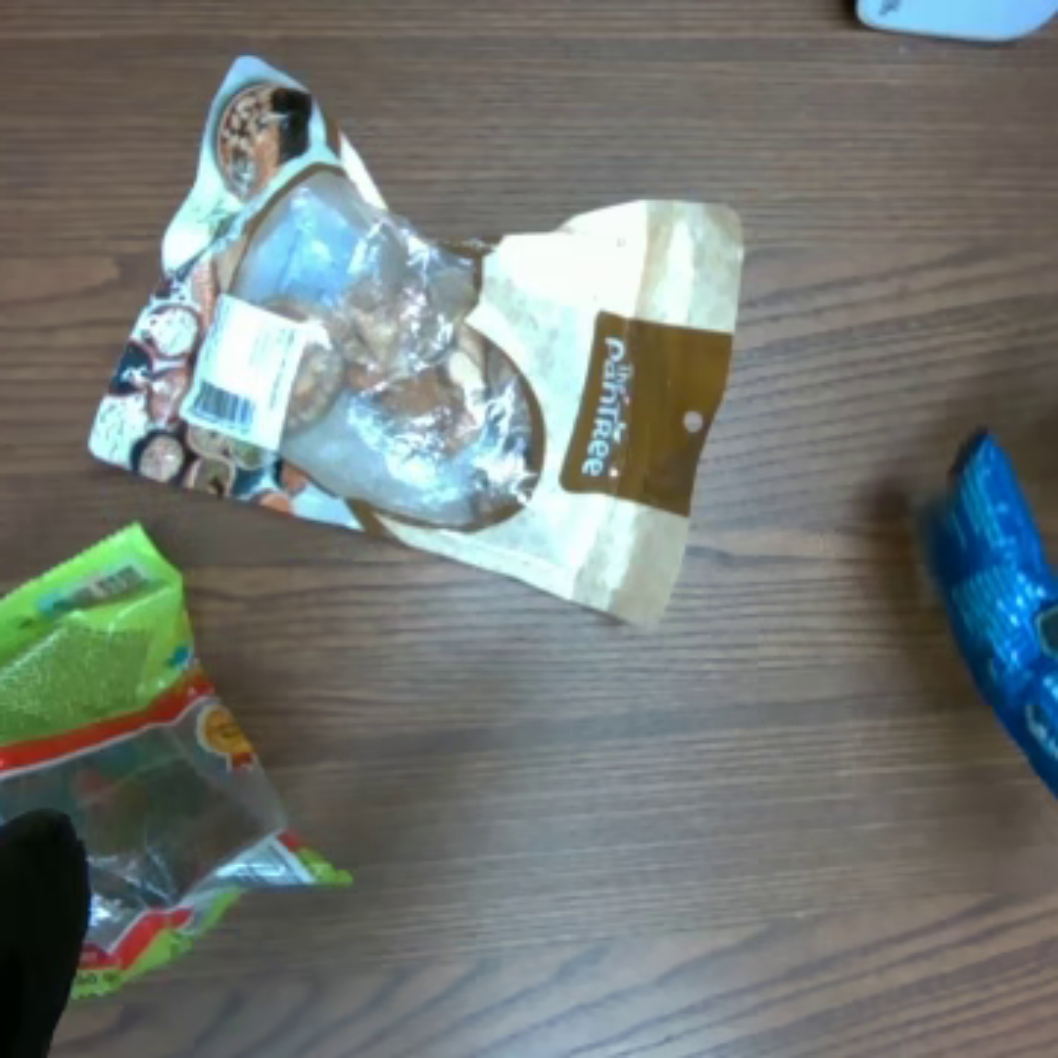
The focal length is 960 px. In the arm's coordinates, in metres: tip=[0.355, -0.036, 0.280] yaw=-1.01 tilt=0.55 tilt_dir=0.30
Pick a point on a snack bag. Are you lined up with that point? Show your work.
Snack bag: at (436, 395)
Going straight down, the gripper lands at: (457, 666)
Gap right in the picture ~ -0.011 m
Gap up in the picture ~ 0.103 m
Picture right, in the arm's axes = (cos(yaw), sin(yaw)) = (cos(-1.01), sin(-1.01)) = (0.532, -0.847)
Picture up, in the arm's axes = (-sin(yaw), cos(yaw)) = (0.847, 0.532)
Move = gap right * picture right + gap up * picture up = -0.011 * (0.532, -0.847) + 0.103 * (0.847, 0.532) = (0.081, 0.064) m
Goal = tip + move = (0.355, -0.036) + (0.081, 0.064) = (0.436, 0.028) m
Length of the move = sqrt(0.081**2 + 0.064**2) = 0.103 m
Lined up (within 0.02 m)? 0.103 >= 0.02, so no
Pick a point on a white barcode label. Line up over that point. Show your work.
White barcode label: at (233, 407)
Going straight down, the gripper lands at: (457, 666)
Gap right in the picture ~ -0.083 m
Gap up in the picture ~ 0.095 m
Picture right, in the arm's axes = (cos(yaw), sin(yaw)) = (cos(-1.01), sin(-1.01)) = (0.532, -0.847)
Picture up, in the arm's axes = (-sin(yaw), cos(yaw)) = (0.847, 0.532)
Move = gap right * picture right + gap up * picture up = -0.083 * (0.532, -0.847) + 0.095 * (0.847, 0.532) = (0.036, 0.121) m
Goal = tip + move = (0.355, -0.036) + (0.036, 0.121) = (0.391, 0.085) m
Length of the move = sqrt(0.036**2 + 0.121**2) = 0.126 m
Lined up before the move (within 0.02 m)? 0.126 >= 0.02, so no
